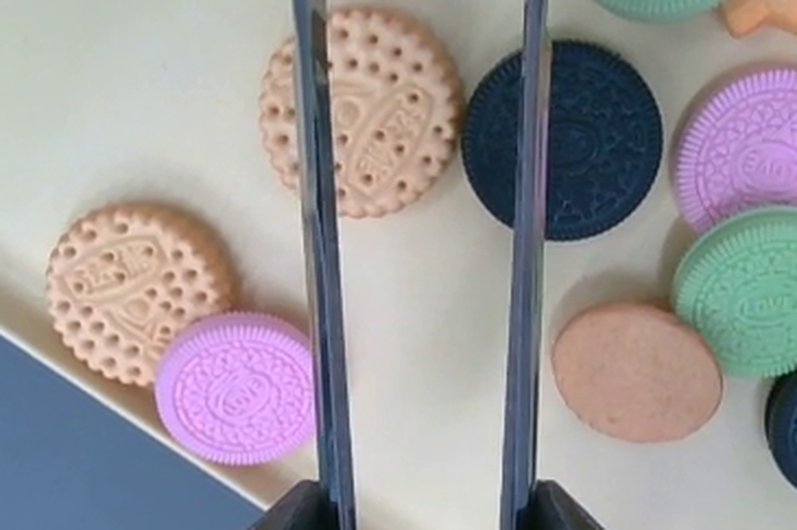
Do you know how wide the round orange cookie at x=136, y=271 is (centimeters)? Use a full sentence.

The round orange cookie at x=136, y=271 measures 4.9cm across.

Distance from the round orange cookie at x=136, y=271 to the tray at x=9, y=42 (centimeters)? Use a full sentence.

The distance from the tray at x=9, y=42 to the round orange cookie at x=136, y=271 is 6.3cm.

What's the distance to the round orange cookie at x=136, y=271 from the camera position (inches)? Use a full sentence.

Measured from the camera, the round orange cookie at x=136, y=271 is 8.5in away.

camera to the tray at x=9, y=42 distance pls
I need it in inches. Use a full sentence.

The distance between the lens and the tray at x=9, y=42 is 8.2in.

